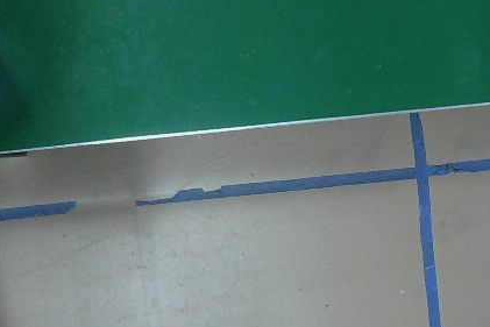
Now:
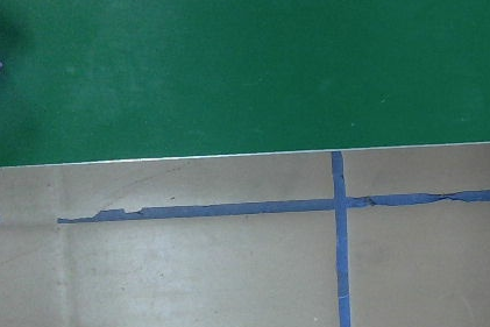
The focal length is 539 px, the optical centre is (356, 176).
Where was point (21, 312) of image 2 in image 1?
[101, 299]
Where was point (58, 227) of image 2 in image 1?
[136, 210]
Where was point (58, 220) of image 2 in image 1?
[136, 202]
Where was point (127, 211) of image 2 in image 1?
[206, 190]
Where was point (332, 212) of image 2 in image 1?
[413, 181]
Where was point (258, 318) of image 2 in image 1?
[343, 293]
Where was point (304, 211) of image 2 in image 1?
[385, 181]
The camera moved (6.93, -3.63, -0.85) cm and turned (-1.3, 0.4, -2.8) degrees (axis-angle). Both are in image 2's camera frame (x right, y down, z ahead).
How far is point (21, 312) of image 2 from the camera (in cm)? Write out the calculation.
Same point in image 1: (101, 299)
Lens distortion: small
Corrected for the turn = (101, 299) rotated by (1.3, -0.4, 2.8) degrees = (92, 274)
Shift in x = 92 - 21 = 71 px
Pixels from centre = 92 - 356 = -264 px
Depth = (focal length * move right - pixels from centre * move ahead) / shift = (539 * 6.93 - (-264) * (-0.85)) / 71 = (3735.27 - 224.4) / 71 = 3510.87 / 71 = 49.4 cm
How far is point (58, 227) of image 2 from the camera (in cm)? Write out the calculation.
Same point in image 1: (136, 210)
Lens distortion: small
Corrected for the turn = (136, 210) rotated by (1.3, -0.4, 2.8) degrees = (131, 187)
Shift in x = 131 - 58 = 73 px
Pixels from centre = 131 - 356 = -225 px
Depth = (focal length * move right - pixels from centre * move ahead) / shift = (539 * 6.93 - (-225) * (-0.85)) / 73 = (3735.27 - 191.25) / 73 = 3544.02 / 73 = 48.5 cm
